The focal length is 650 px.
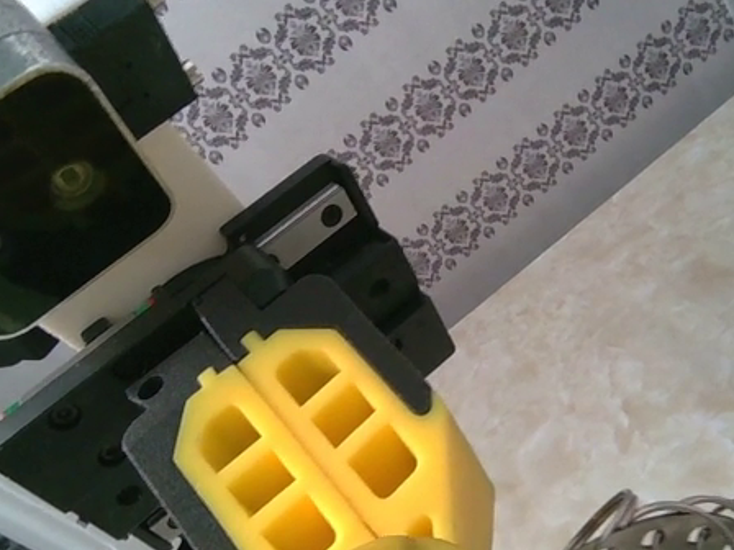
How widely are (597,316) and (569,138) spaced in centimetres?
26.3

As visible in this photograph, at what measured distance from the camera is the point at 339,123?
713mm

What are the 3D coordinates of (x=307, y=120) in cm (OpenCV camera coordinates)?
(-6.3, -16.4, 70.7)

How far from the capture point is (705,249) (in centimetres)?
55.5

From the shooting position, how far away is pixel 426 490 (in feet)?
0.351

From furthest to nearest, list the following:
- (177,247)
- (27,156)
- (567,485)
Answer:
1. (567,485)
2. (177,247)
3. (27,156)

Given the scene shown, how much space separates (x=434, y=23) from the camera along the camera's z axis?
696 millimetres

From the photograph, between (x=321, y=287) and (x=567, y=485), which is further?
(x=567, y=485)

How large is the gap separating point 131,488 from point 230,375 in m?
0.052

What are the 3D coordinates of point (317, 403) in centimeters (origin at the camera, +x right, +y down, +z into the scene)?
(-0.9, 2.4, 11.9)

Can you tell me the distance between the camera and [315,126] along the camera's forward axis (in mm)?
710

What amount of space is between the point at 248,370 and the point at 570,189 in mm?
717

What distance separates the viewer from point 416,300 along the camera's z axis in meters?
0.177

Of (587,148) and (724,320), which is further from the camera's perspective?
(587,148)

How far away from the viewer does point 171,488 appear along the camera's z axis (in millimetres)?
115

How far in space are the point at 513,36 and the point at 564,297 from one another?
0.292 m

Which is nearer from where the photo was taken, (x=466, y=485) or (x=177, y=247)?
(x=466, y=485)

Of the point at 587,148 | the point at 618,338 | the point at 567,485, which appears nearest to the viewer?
the point at 567,485

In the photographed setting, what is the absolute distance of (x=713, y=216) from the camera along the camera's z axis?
57.9 cm

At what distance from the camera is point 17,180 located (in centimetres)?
10.3

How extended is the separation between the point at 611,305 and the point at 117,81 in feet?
1.785

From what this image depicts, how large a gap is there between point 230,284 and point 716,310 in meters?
0.469

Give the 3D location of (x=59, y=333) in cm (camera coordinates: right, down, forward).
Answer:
(-6.9, 1.3, 14.8)
